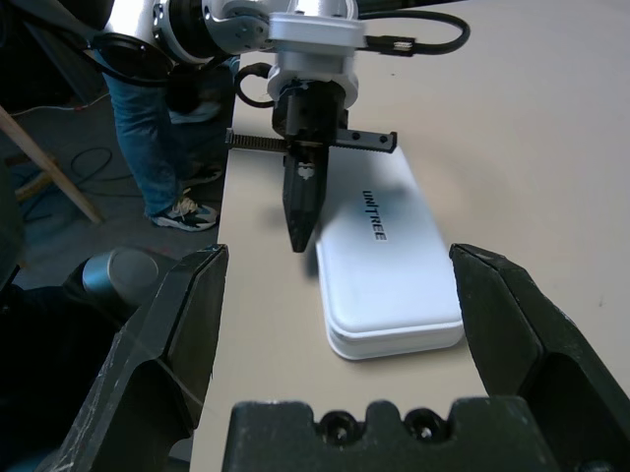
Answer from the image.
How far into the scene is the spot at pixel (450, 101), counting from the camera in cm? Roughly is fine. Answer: 42 centimeters.
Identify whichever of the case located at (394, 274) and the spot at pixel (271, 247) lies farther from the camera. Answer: The spot at pixel (271, 247).
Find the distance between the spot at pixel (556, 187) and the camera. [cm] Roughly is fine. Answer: 30 centimeters.
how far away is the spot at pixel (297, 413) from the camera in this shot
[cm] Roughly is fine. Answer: 6 centimeters.
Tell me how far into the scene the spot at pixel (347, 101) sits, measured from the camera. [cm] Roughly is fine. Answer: 27 centimeters.
